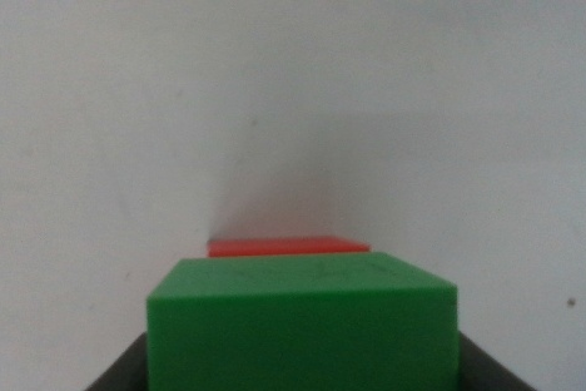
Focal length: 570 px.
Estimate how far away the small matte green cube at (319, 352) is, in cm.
9.8
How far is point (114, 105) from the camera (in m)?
0.210
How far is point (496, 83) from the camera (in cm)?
23.6
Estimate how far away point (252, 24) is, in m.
0.221
